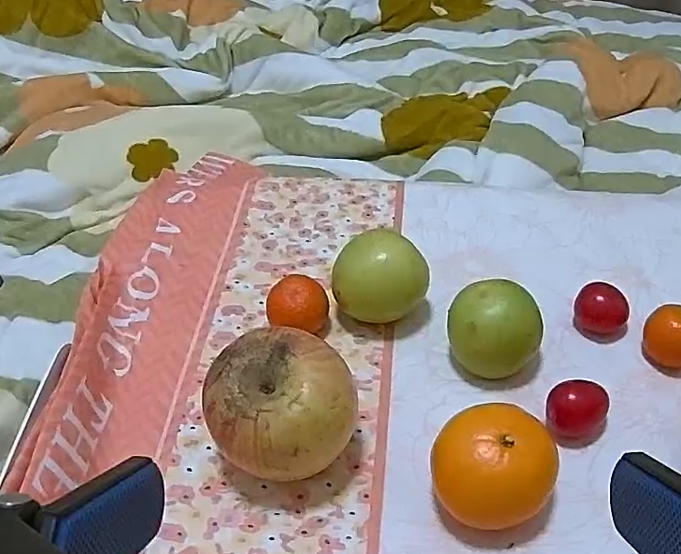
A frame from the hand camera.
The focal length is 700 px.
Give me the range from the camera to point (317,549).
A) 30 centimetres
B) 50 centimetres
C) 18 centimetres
A
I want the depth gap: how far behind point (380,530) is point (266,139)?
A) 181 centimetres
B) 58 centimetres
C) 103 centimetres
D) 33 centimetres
B
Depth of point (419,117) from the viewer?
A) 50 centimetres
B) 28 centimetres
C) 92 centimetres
C
